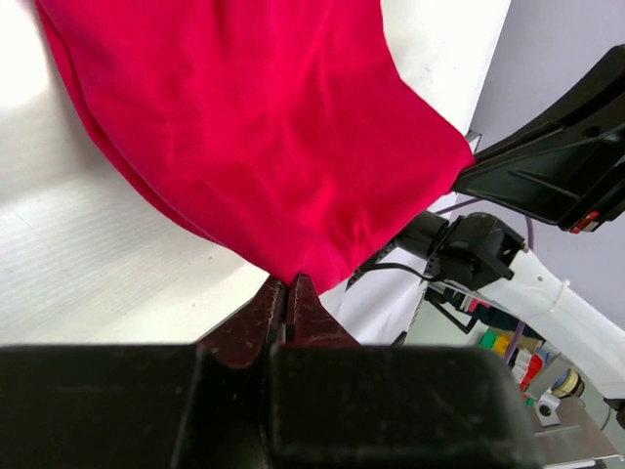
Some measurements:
point 32,280 observed depth (inches)	6.7
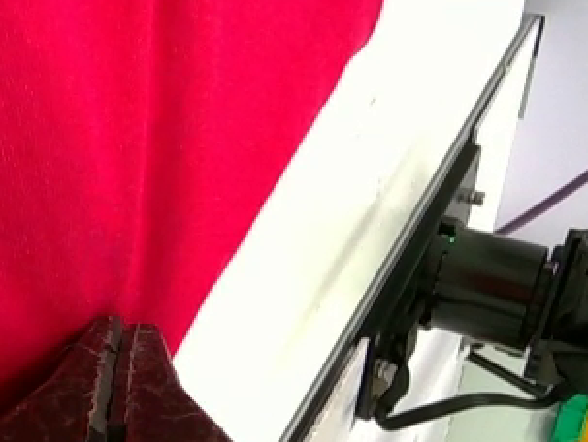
point 218,359 observed depth (inches)	8.6
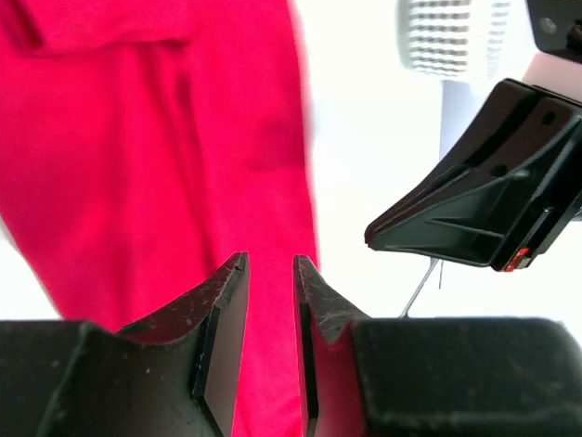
point 42,116 observed depth (inches)	5.7
